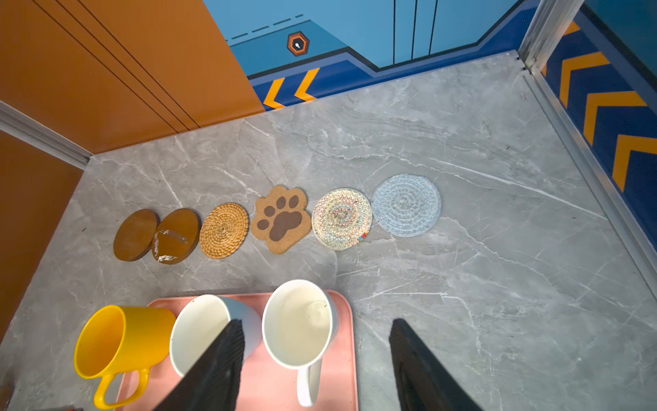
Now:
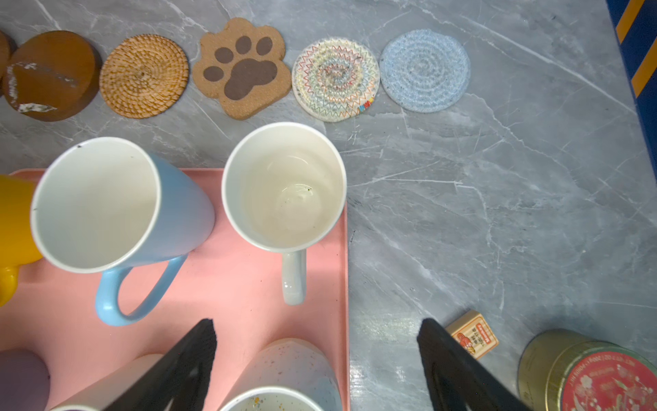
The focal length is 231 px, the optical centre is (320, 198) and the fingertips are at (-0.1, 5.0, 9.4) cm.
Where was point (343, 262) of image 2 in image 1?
[353, 367]
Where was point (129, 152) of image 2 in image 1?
[213, 300]
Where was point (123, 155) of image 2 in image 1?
[210, 302]
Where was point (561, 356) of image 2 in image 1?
out of view
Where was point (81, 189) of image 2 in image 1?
[190, 324]
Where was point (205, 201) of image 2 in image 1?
[255, 320]
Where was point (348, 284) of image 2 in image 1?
[357, 388]
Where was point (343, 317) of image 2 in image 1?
out of view
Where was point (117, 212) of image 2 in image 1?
[204, 334]
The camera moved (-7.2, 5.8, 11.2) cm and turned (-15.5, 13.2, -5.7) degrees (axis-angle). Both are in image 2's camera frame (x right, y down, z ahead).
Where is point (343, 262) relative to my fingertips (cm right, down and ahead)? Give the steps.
Same point in image 1: (353, 367)
Lens distortion: small
Without the rotation = (353, 367) rotated by (15.5, -13.2, 5.7) degrees = (287, 285)
Disparity in x = 287 - 343 = -56 px
Pixels from centre = 287 - 320 = -33 px
Depth = (focal length * move right - pixels from centre * move ahead) / disparity = (231 * (-7.2) - (-33) * 11.2) / (-56) = (-1663.2 - (-369.6)) / (-56) = -1293.6 / (-56) = 23.1 cm
Right of the camera: about 2.2 cm
Down from the camera: about 5.9 cm
From the fingertips = (right, down, depth) - fingertips = (2.2, 5.9, 23.1) - (-0.1, 5.0, 9.4) = (2.3, 0.9, 13.7) cm
Between the fingers? no
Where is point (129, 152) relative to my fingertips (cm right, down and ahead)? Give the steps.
Same point in image 1: (213, 300)
Lens distortion: small, but non-square pixels can throw off triangulation
Depth: about 16.1 cm
Right of the camera: about -13.3 cm
Down from the camera: about -3.0 cm
From the fingertips = (right, down, depth) - fingertips = (-13.3, -3.0, 16.1) - (-0.1, 5.0, 9.4) = (-13.2, -8.0, 6.7) cm
Between the fingers? no
